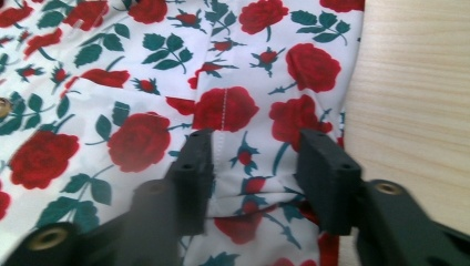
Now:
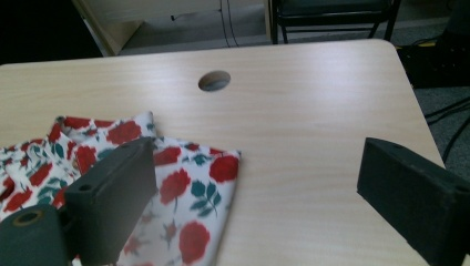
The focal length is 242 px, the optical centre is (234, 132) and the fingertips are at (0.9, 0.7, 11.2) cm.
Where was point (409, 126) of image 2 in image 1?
out of view
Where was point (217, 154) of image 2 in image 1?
out of view
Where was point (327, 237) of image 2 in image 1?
out of view
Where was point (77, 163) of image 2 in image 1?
out of view
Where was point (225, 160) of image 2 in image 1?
out of view
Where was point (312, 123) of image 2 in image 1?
out of view
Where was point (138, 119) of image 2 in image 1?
out of view
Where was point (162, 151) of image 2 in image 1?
out of view
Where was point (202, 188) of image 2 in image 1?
[310, 18]
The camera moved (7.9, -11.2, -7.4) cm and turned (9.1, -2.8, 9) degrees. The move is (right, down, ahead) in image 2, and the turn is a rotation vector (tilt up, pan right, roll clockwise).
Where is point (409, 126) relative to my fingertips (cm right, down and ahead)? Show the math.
Match in image 1: out of view, so can't triangulate
Estimated depth ≈ 24.5 cm
Right of the camera ≈ 17.9 cm
Down from the camera ≈ -0.6 cm
From the fingertips = (right, down, depth) - fingertips = (17.9, -0.6, 24.5) - (0.9, 0.7, 11.2) = (17.0, -1.3, 13.3) cm
Between the fingers? no
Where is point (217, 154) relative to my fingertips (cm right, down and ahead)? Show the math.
Match in image 1: out of view, so can't triangulate
Estimated depth ≈ 25.8 cm
Right of the camera = (x - centre x) * depth / focal length = (217 - 234) * 25.8 / 242 = -1.8 cm
Down from the camera = (y - centre y) * depth / focal length = (154 - 132) * 25.8 / 242 = 2.3 cm
From the fingertips = (right, down, depth) - fingertips = (-1.8, 2.3, 25.8) - (0.9, 0.7, 11.2) = (-2.7, 1.6, 14.6) cm
Between the fingers? no
